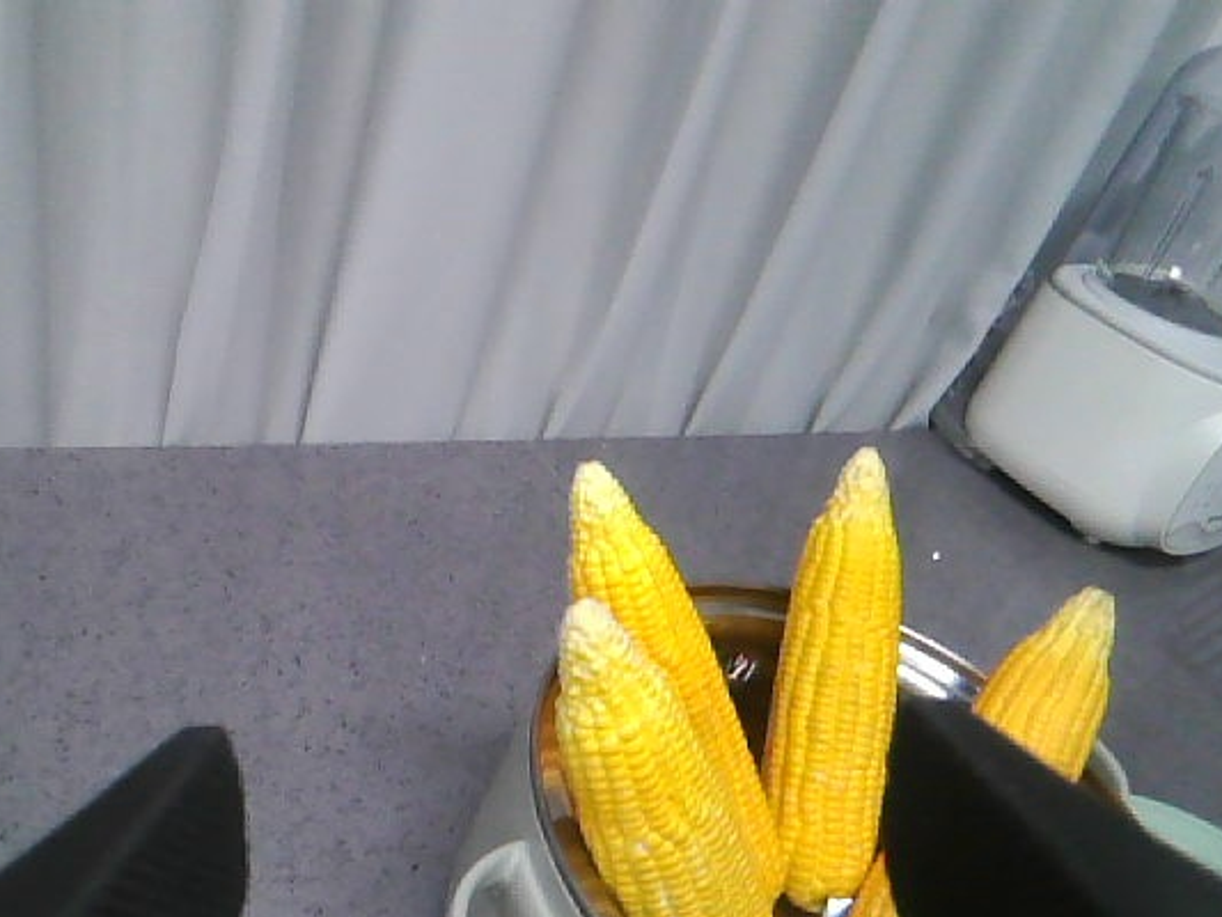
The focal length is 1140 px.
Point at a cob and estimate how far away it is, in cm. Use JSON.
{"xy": [656, 819], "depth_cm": 33.5}
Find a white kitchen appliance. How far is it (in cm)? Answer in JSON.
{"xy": [1149, 390], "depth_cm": 85.4}
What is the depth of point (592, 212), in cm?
73.6
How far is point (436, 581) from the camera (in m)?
0.66
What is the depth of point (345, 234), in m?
0.67
